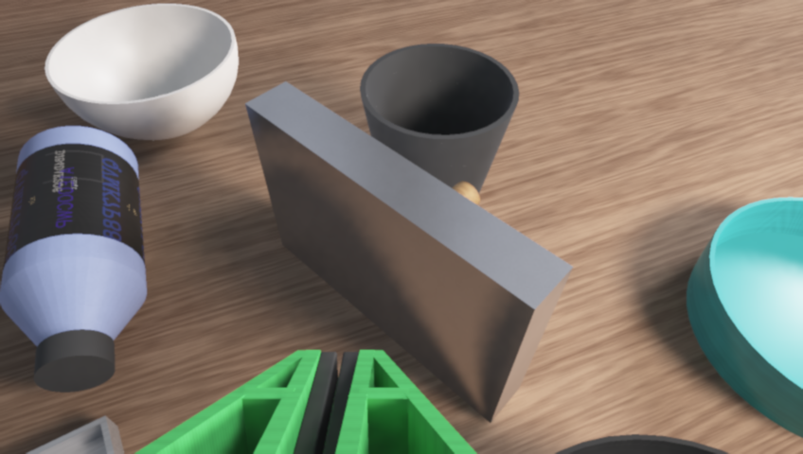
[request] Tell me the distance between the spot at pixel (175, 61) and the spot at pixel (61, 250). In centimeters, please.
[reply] roughly 22 cm
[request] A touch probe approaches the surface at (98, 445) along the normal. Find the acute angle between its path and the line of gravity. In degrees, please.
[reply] roughly 0°
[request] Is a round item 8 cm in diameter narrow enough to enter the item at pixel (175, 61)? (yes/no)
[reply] yes
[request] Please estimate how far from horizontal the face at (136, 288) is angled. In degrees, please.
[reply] roughly 90°
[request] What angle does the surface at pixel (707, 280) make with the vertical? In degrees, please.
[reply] roughly 0°
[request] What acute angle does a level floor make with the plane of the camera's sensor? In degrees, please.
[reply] roughly 40°
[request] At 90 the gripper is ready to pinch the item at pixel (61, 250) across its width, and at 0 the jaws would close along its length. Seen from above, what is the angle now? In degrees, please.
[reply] roughly 69°
